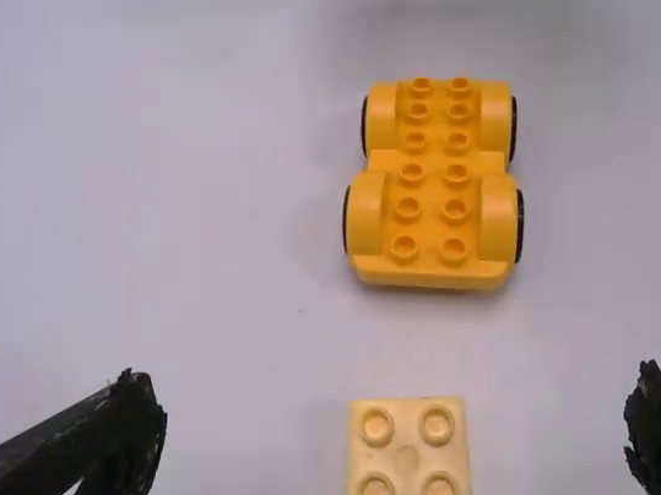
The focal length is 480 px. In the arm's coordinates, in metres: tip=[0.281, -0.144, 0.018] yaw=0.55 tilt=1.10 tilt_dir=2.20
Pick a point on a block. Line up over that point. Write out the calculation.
Block: at (408, 461)
Where the gripper would land: (410, 443)
Gap right in the picture ≈ 0.000 m
Gap up in the picture ≈ -0.004 m
Picture right, in the arm's axes = (cos(yaw), sin(yaw)) = (cos(0.55), sin(0.55)) = (0.853, 0.523)
Picture up, in the arm's axes = (-sin(yaw), cos(yaw)) = (-0.523, 0.853)
Move = gap right × picture right + gap up × picture up = 0.000 × (0.853, 0.523) + (-0.004) × (-0.523, 0.853) = (0.002, -0.003) m
New position = tip + move = (0.281, -0.144) + (0.002, -0.003) = (0.283, -0.147) m
Length of the move = √(0.002² + (-0.003)²) = 0.004 m
Lined up before moving (within 0.02 m)? 0.004 < 0.02, so yes
